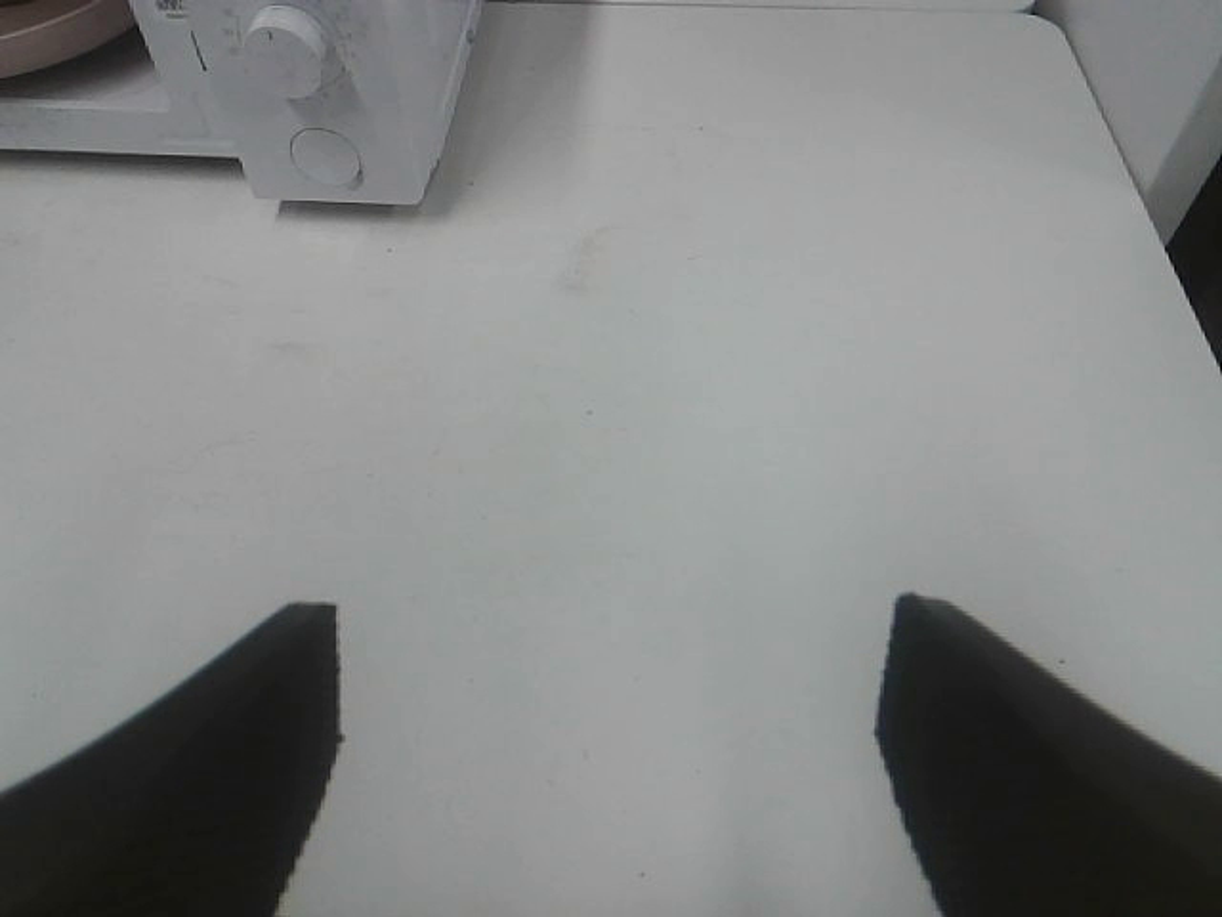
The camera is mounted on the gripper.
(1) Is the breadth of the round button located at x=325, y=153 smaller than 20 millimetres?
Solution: Nope
